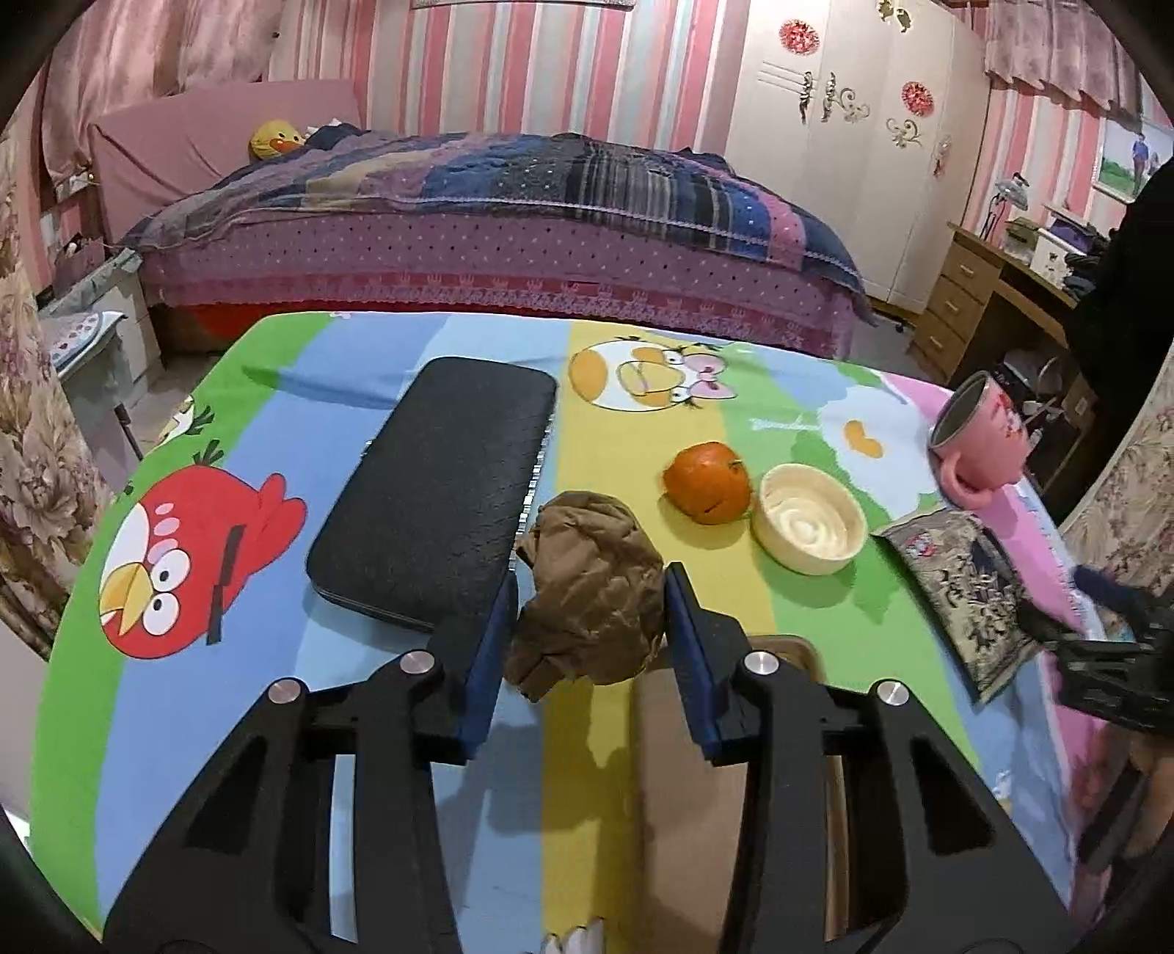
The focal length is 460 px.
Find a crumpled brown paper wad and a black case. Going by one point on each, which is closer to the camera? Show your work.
Crumpled brown paper wad: pixel (595, 558), depth ≈ 10.4 cm
Black case: pixel (441, 500), depth ≈ 18.2 cm
Depths: 10.4 < 18.2
Closer to the camera: crumpled brown paper wad
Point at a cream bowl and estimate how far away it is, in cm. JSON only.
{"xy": [808, 525], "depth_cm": 20.2}
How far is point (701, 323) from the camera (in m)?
0.958
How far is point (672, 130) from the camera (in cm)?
214.8
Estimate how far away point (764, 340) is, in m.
0.972
